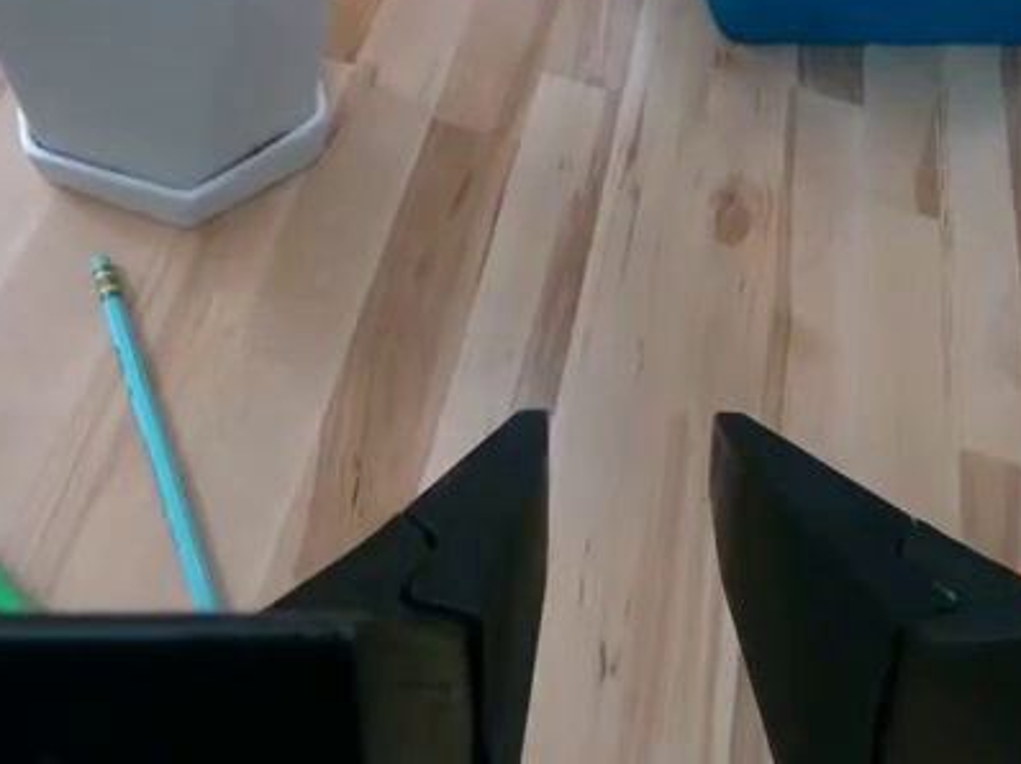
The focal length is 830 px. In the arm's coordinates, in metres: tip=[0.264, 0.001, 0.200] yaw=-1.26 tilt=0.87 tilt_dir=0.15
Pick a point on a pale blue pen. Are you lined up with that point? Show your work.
Pale blue pen: at (142, 396)
Going straight down, the gripper lands at: (486, 656)
Offset right in the image ≈ -0.133 m
Offset up in the image ≈ 0.087 m
Image right, in the arm's axes = (cos(yaw), sin(yaw)) = (cos(-1.26), sin(-1.26)) = (0.306, -0.952)
Image up, in the arm's axes = (-sin(yaw), cos(yaw)) = (0.952, 0.306)
Move = offset right · image right + offset up · image up = -0.133 · (0.306, -0.952) + 0.087 · (0.952, 0.306) = (0.042, 0.153) m
New position = tip + move = (0.264, 0.001) + (0.042, 0.153) = (0.306, 0.154) m
Length of the move = √(0.042² + 0.153²) = 0.159 m
Lined up (within 0.02 m)? 0.159 ≥ 0.02, so no
